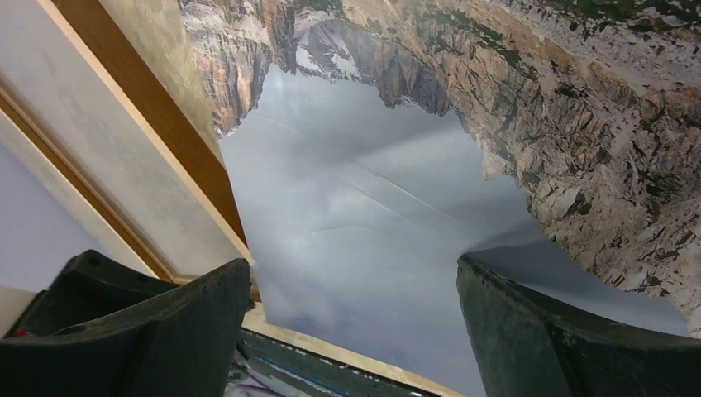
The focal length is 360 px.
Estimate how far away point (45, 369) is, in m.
0.050
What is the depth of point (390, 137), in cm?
12.8
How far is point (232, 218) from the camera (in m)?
0.225
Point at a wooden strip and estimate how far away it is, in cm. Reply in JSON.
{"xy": [86, 24], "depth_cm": 18.6}
